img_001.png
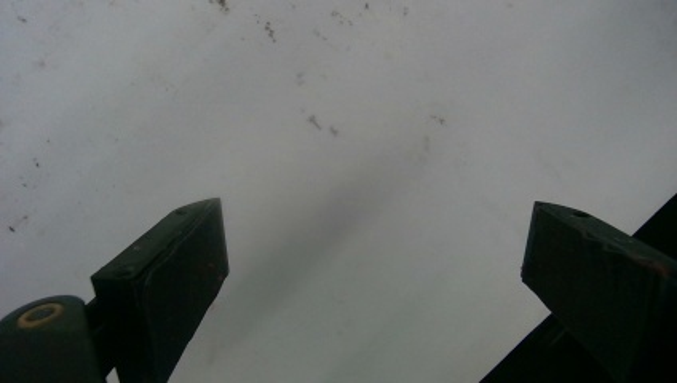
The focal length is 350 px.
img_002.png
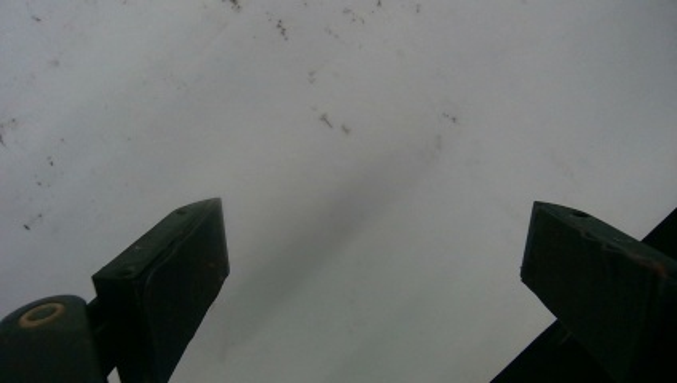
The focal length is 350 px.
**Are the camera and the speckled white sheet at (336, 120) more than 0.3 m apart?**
Nope

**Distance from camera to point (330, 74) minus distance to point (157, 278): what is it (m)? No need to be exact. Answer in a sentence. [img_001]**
The camera's distance to point (330, 74) is greater than its distance to point (157, 278) by 0.12 m.

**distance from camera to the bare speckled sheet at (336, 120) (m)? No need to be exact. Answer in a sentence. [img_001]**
Relative to the camera, the bare speckled sheet at (336, 120) sits at a depth of 0.18 m.

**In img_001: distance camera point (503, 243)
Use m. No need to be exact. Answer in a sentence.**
Along the camera's viewing axis, point (503, 243) is 0.21 m out.

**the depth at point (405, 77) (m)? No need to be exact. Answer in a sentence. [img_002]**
Seen from the camera, point (405, 77) lies at a depth of 0.19 m.

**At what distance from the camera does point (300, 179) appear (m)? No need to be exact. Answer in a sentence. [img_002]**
Relative to the camera, point (300, 179) sits at a depth of 0.18 m.

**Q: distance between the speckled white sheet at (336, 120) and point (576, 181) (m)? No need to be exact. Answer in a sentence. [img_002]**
From the speckled white sheet at (336, 120) to point (576, 181) it is 0.15 m.

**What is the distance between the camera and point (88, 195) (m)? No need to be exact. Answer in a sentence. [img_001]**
Seen from the camera, point (88, 195) lies at a depth of 0.17 m.

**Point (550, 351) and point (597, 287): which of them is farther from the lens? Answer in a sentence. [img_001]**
As for point (550, 351) and point (597, 287), the farther away is point (550, 351).

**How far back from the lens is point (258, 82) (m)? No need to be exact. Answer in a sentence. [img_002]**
The camera is separated from point (258, 82) by 0.17 m.

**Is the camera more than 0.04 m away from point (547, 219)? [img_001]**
Yep

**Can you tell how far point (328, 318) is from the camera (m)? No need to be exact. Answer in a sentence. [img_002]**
From where the picture was taken, point (328, 318) is about 0.20 m away.

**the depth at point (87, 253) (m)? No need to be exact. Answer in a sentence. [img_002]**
The camera depth at point (87, 253) is 0.17 m.

